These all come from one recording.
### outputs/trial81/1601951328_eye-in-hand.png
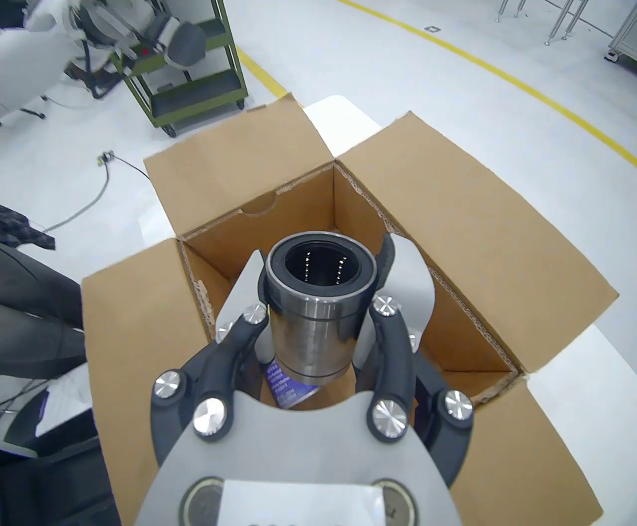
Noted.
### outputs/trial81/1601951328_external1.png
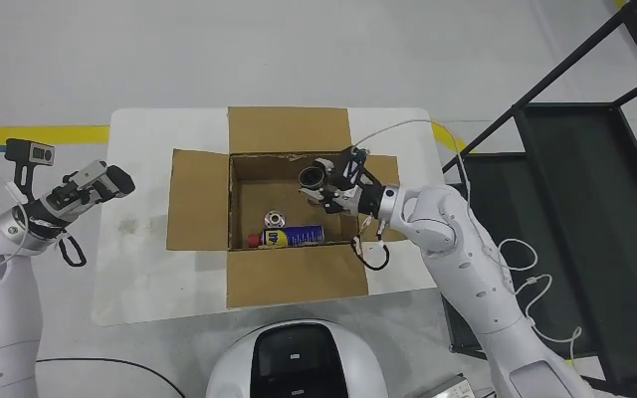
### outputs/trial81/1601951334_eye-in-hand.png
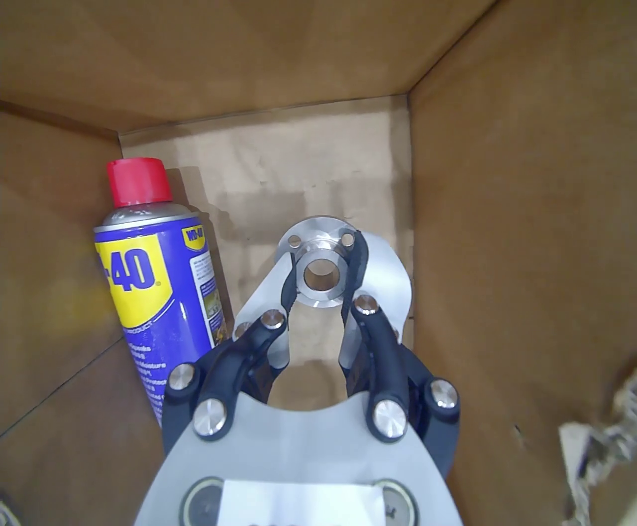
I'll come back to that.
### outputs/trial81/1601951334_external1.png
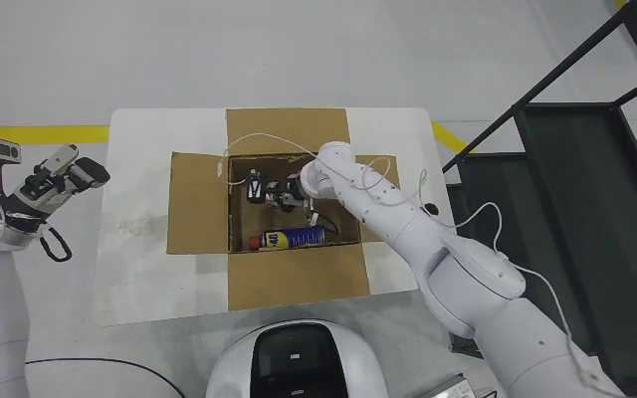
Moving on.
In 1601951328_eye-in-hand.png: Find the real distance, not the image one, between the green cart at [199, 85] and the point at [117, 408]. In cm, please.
Roughly 196.9 cm
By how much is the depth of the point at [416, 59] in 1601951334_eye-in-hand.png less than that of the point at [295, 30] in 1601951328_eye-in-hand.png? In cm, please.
212.5 cm
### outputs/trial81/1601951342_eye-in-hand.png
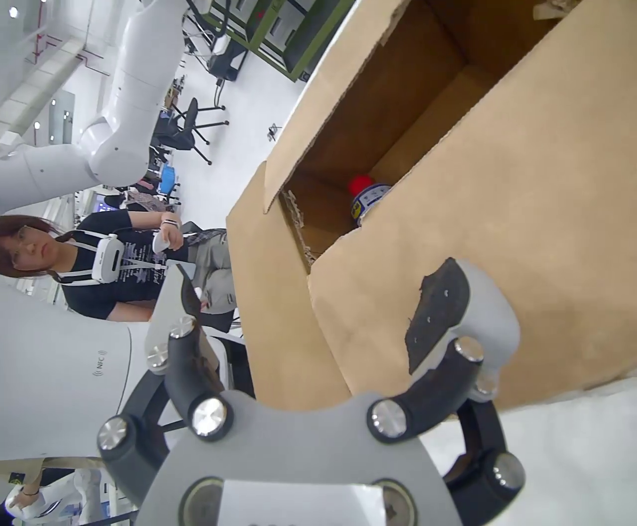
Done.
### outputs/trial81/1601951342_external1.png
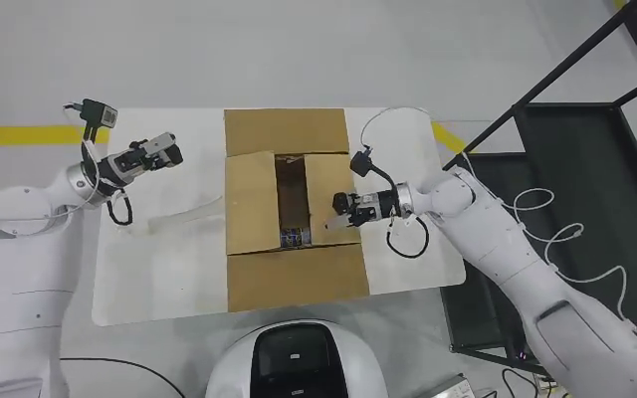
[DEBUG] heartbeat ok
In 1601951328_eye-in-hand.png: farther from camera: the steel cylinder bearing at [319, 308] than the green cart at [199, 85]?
No
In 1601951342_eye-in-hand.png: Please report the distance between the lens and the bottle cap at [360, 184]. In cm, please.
Roughly 31.4 cm
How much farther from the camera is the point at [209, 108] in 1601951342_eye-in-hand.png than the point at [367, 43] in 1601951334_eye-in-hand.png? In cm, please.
285.8 cm
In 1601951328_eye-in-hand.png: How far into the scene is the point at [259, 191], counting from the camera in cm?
Roughly 30.5 cm
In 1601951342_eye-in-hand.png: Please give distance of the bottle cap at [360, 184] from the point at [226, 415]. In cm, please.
Roughly 30.3 cm
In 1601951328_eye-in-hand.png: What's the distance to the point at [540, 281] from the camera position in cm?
Roughly 20.6 cm
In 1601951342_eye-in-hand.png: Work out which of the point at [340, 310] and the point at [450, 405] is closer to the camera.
The point at [450, 405]
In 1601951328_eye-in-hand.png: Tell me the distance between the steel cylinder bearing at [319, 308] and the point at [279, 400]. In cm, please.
Roughly 25.2 cm
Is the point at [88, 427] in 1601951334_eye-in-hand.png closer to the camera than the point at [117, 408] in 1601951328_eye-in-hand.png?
Yes
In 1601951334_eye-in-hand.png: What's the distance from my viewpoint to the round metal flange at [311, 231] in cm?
Roughly 12.8 cm
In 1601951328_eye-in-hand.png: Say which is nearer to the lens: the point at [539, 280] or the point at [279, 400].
The point at [539, 280]
